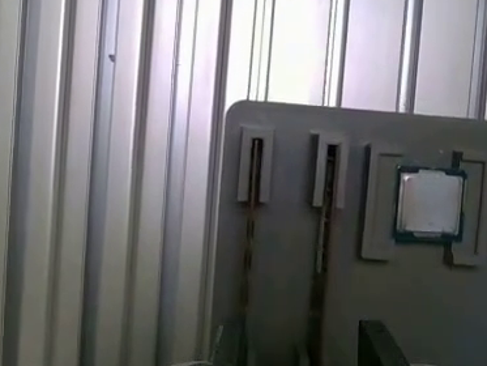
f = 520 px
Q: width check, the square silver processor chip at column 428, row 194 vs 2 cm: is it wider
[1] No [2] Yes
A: 2
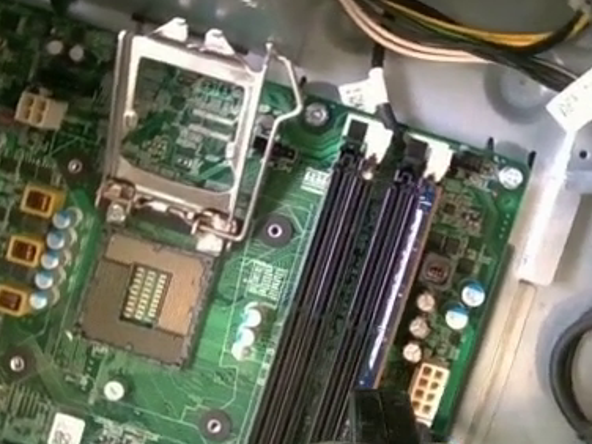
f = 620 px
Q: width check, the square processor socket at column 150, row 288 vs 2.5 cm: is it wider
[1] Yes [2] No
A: 1
